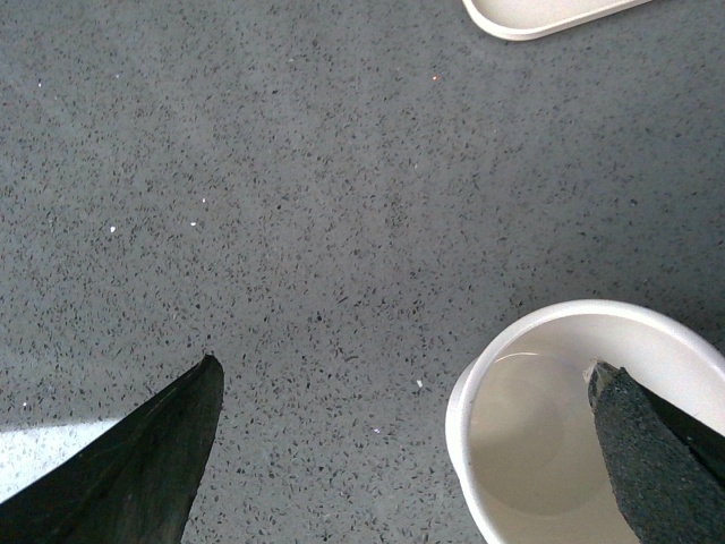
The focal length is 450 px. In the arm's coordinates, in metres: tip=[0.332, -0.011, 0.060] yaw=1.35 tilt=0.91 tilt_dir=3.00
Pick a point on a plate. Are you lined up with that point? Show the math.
Plate: at (543, 17)
Spot straight below the gripper: (401, 423)
Error right in the picture ≈ 0.095 m
Error up in the picture ≈ 0.246 m
Picture right, in the arm's axes = (cos(yaw), sin(yaw)) = (cos(1.35), sin(1.35)) = (0.219, 0.976)
Picture up, in the arm's axes = (-sin(yaw), cos(yaw)) = (-0.976, 0.219)
Move = error right × picture right + error up × picture up = 0.095 × (0.219, 0.976) + 0.246 × (-0.976, 0.219) = (-0.219, 0.147) m
New position = tip + move = (0.332, -0.011) + (-0.219, 0.147) = (0.113, 0.136) m
Length of the move = √((-0.219)² + 0.147²) = 0.264 m
Lined up (within 0.02 m)? 0.264 ≥ 0.02, so no
